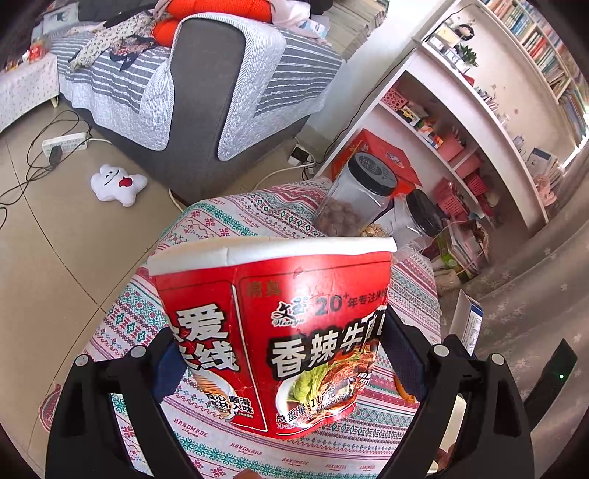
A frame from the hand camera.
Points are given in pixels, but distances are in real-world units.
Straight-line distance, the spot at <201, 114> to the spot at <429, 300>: 68.7 centimeters.
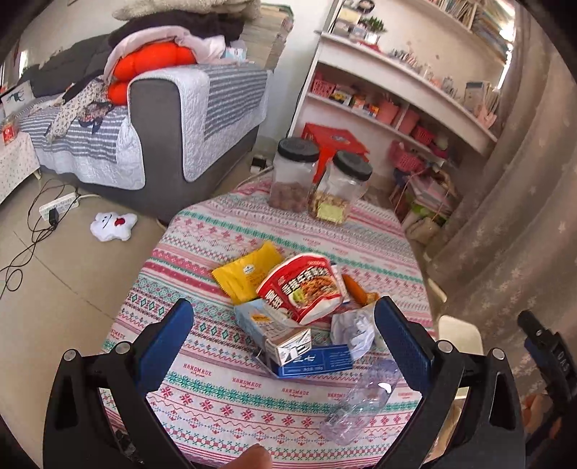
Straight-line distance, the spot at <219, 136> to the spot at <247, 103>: 22.2 centimeters.
